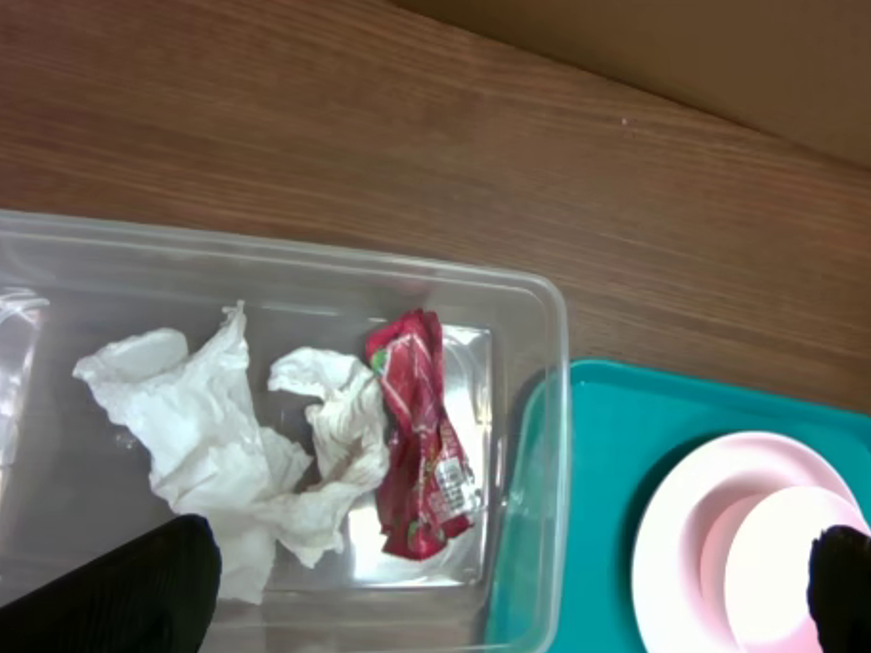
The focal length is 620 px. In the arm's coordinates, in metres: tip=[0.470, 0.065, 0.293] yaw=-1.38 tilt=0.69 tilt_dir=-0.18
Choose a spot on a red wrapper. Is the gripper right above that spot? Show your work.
Red wrapper: at (427, 491)
Spot straight below the gripper: (382, 471)
Error right in the image ≈ 0.025 m
Error up in the image ≈ -0.011 m
Image right, in the arm's axes = (cos(yaw), sin(yaw)) = (cos(-1.38), sin(-1.38)) = (0.190, -0.982)
Image up, in the arm's axes = (-sin(yaw), cos(yaw)) = (0.982, 0.190)
Move = error right × image right + error up × image up = 0.025 × (0.190, -0.982) + (-0.011) × (0.982, 0.190) = (-0.006, -0.027) m
Goal = tip + move = (0.470, 0.065) + (-0.006, -0.027) = (0.464, 0.038) m
Length of the move = √((-0.006)² + (-0.027)²) = 0.028 m
Lined up (within 0.02 m)? 0.028 ≥ 0.02, so no
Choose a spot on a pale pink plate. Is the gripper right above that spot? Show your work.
Pale pink plate: at (747, 464)
Spot straight below the gripper: (382, 471)
Error right in the image ≈ 0.249 m
Error up in the image ≈ 0.002 m
Image right, in the arm's axes = (cos(yaw), sin(yaw)) = (cos(-1.38), sin(-1.38)) = (0.190, -0.982)
Image up, in the arm's axes = (-sin(yaw), cos(yaw)) = (0.982, 0.190)
Move = error right × image right + error up × image up = 0.249 × (0.190, -0.982) + 0.002 × (0.982, 0.190) = (0.049, -0.244) m
Goal = tip + move = (0.470, 0.065) + (0.049, -0.244) = (0.519, -0.179) m
Length of the move = √(0.049² + (-0.244)²) = 0.249 m
Lined up (within 0.02 m)? 0.249 ≥ 0.02, so no
